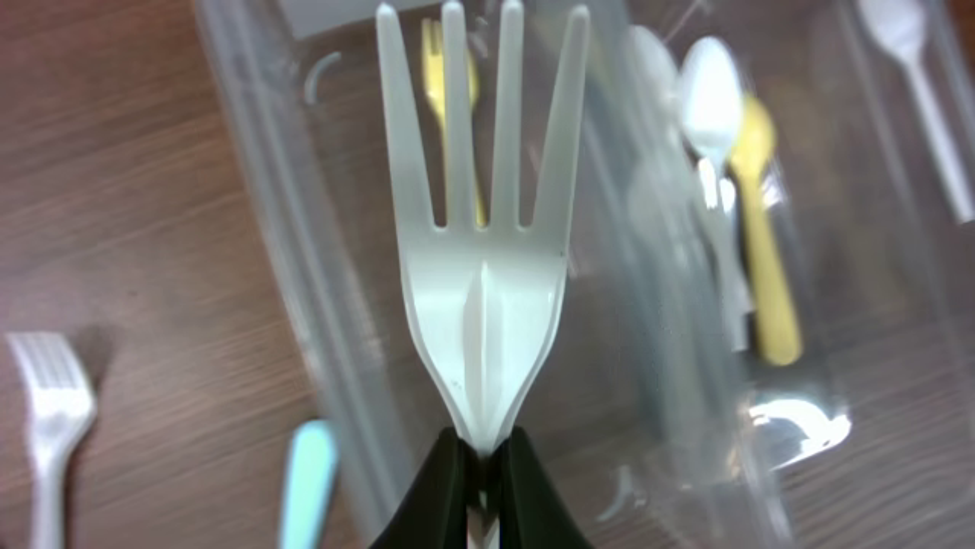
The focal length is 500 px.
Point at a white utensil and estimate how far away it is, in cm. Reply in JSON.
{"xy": [712, 96], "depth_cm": 26.4}
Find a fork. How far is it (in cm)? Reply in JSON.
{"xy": [63, 410], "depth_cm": 23.4}
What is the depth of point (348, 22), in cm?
26.5
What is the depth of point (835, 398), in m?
0.286
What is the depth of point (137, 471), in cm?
23.9
